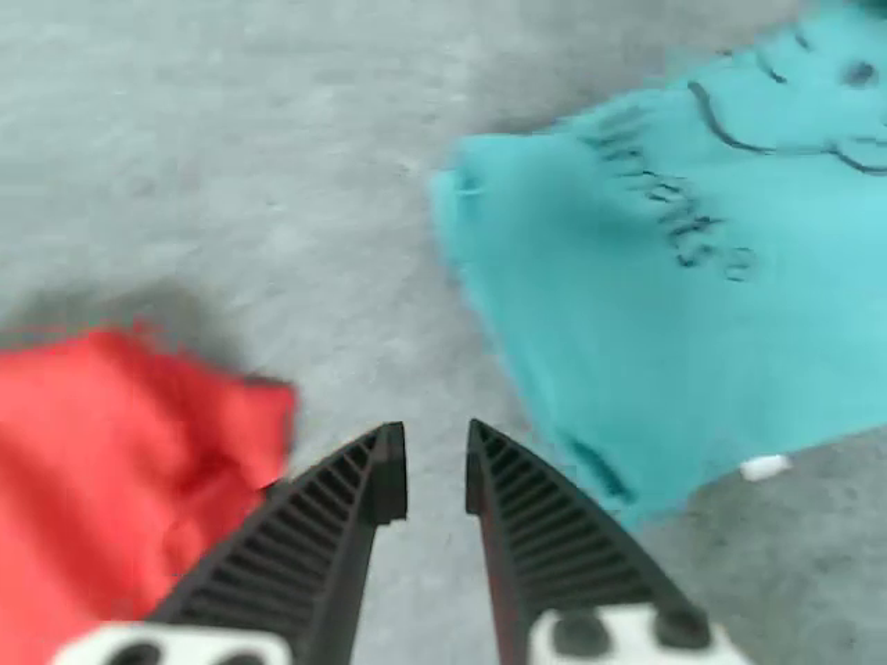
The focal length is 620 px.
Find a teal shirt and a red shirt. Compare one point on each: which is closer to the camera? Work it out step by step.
Teal shirt: at (665, 277), depth ≈ 23.6 cm
Red shirt: at (99, 456), depth ≈ 20.4 cm
Compare the depths: 20.4 < 23.6
Closer: red shirt
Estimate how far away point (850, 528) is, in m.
0.227
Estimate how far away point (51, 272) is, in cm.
26.5
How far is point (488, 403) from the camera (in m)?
0.243
